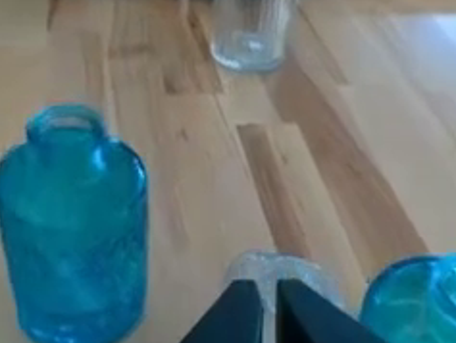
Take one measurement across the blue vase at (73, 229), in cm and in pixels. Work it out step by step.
Actual size ≈ 5.8 cm
Endpoints: (0, 229), (145, 229)
Size in the image = 145 - 0 = 145 px
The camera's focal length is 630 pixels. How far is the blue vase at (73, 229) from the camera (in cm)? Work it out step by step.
Depth = focal length × actual size / size in the image = 630 × 5.8 / 145 = 25.2 cm
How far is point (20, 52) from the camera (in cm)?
48.6
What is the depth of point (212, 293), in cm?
32.3
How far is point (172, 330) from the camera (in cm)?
30.3
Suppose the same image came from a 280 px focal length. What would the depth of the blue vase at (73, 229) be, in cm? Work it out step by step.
Depth = focal length × actual size / size in the image = 280 × 5.8 / 145 = 11.2 cm
